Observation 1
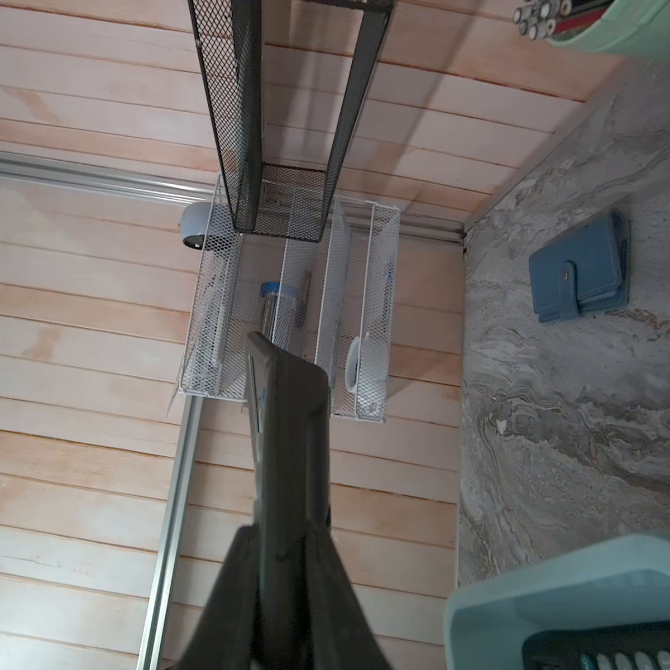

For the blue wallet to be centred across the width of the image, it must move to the left.
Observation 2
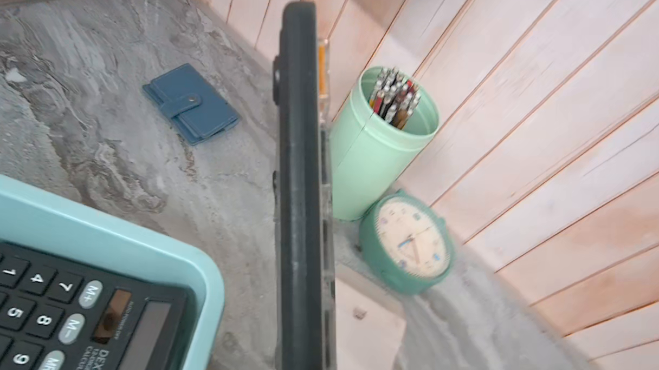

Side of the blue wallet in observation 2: left.
